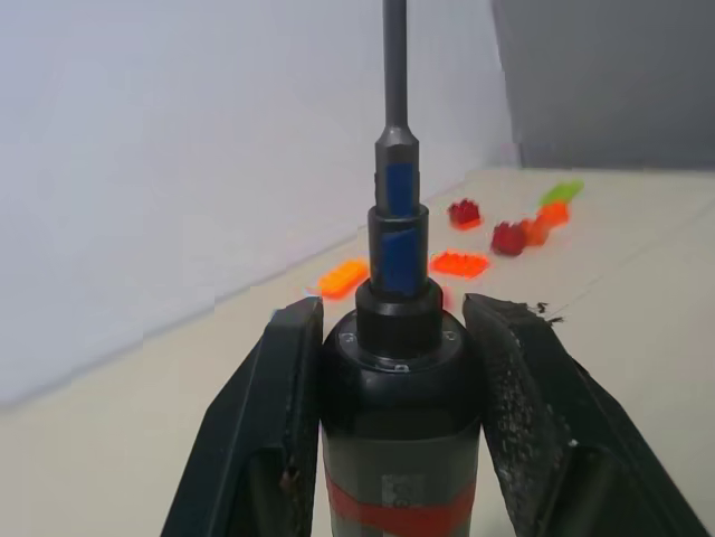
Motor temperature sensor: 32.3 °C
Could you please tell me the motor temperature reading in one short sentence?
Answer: The motor temperature is 32.3 °C.
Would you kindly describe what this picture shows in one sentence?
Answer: Two dark gripper fingers hold an upright tool with a slender metal shaft, while small orange, red and green objects lie on a pale surface behind it.
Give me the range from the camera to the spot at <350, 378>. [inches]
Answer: around 3 in
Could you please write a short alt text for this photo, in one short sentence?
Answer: A gripper holds a dark tool with a thin shaft above a pale surface scattered with colourful pieces.
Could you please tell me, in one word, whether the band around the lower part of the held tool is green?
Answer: Red
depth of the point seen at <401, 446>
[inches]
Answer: around 3 in
